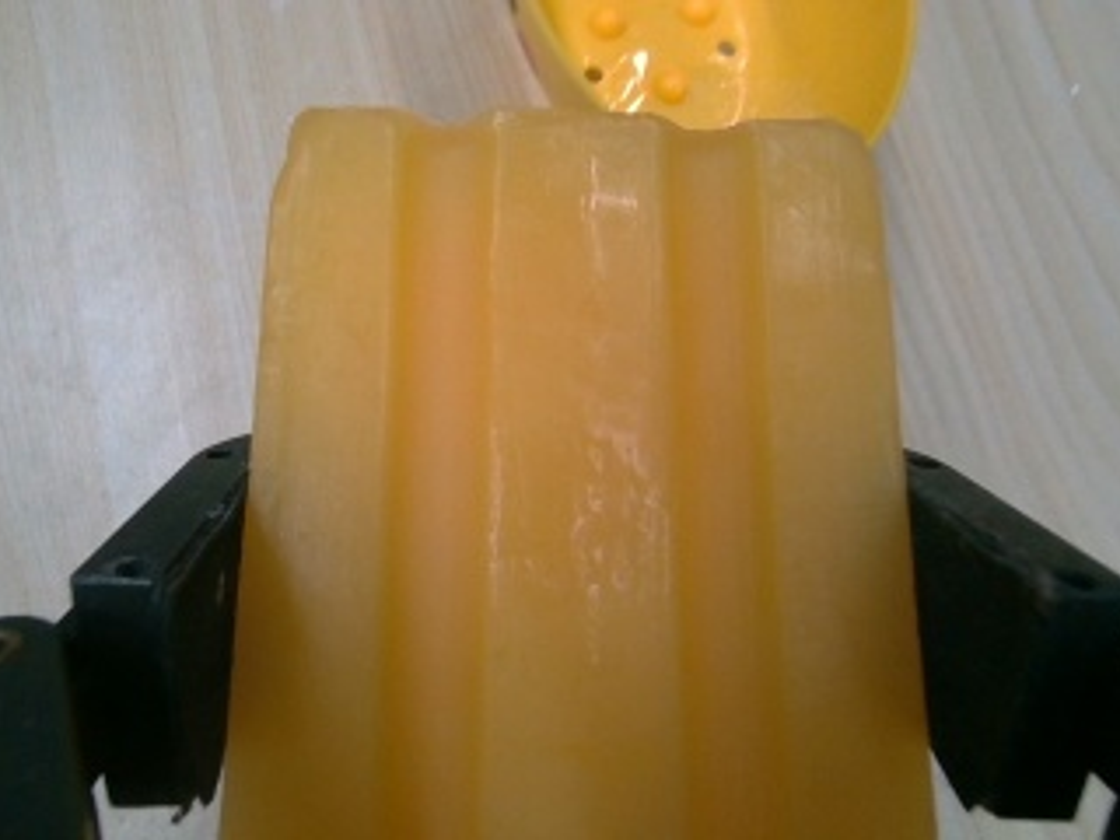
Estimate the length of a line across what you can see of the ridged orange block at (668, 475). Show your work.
Physical span ≈ 6.6 cm
Edges: (253, 475), (901, 475)
Apparent span = 901 - 253 = 648 px
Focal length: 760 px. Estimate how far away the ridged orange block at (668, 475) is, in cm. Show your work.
Depth = focal length * physical span / apparent span = 760 * 6.6 / 648 = 7.7 cm
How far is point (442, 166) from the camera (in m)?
0.083
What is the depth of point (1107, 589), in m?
0.061
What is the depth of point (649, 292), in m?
0.079
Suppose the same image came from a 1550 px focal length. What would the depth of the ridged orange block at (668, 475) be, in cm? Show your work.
Depth = focal length * physical span / apparent span = 1550 * 6.6 / 648 = 15.8 cm
